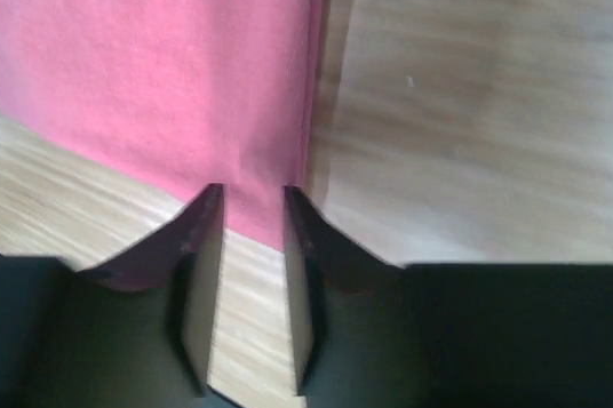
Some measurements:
Q: Can you tell me the distance from the gripper's fingers to the cloth seen at <120, 15>? In millimetres, please.
A: 82
